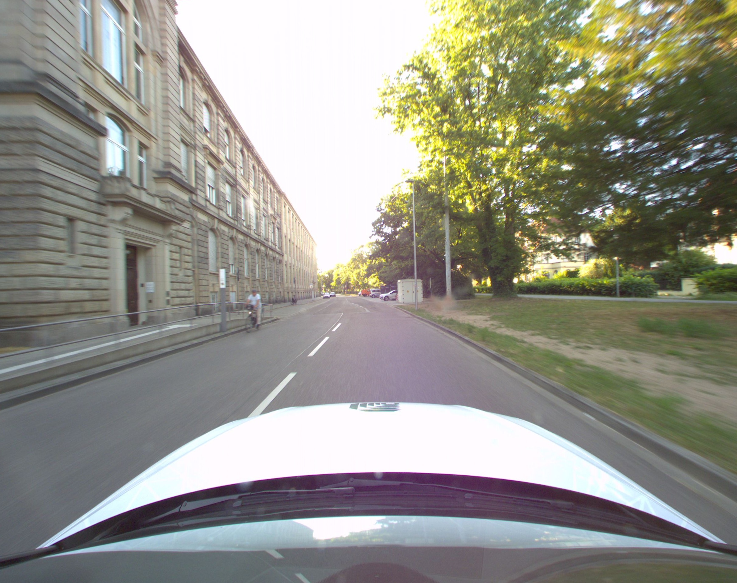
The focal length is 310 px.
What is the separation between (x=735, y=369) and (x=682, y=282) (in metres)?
30.5

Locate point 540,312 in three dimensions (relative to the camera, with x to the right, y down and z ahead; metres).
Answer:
(7.58, 0.90, 13.41)

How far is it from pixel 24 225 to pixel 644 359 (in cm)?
1454

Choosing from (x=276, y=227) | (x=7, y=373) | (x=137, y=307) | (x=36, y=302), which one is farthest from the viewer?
(x=276, y=227)

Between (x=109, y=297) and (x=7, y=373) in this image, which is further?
(x=109, y=297)

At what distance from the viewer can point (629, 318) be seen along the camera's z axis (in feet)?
31.9

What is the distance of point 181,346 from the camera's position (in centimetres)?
884

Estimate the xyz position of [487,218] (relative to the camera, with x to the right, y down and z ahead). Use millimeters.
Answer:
(8387, -5077, 21276)

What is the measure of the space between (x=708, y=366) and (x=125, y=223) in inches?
610

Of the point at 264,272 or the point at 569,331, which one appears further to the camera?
the point at 264,272

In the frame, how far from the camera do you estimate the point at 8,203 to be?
26.0ft

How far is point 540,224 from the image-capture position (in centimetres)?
2434

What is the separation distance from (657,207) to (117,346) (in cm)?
1475

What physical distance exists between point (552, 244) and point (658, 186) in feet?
39.7

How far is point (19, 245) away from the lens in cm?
793

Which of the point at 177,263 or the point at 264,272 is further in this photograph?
the point at 264,272

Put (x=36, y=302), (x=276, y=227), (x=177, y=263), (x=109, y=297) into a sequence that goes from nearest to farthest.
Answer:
(x=36, y=302), (x=109, y=297), (x=177, y=263), (x=276, y=227)

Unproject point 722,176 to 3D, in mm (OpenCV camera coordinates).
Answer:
(8212, -2631, 6992)

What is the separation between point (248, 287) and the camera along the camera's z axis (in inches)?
1112

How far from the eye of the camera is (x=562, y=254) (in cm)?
1909

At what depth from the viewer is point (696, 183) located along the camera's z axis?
23.5 feet

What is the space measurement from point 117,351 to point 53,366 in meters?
1.35

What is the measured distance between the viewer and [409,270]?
44923mm
